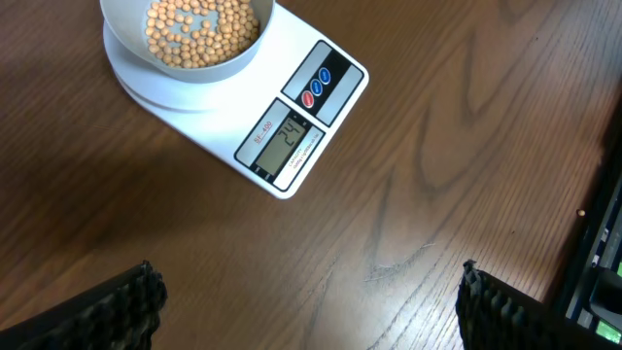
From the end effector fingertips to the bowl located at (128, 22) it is 10 inches.
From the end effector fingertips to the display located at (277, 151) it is 8 inches.
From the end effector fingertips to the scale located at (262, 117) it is 8 inches.
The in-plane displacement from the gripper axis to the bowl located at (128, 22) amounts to 5 inches to the left and 3 inches up.
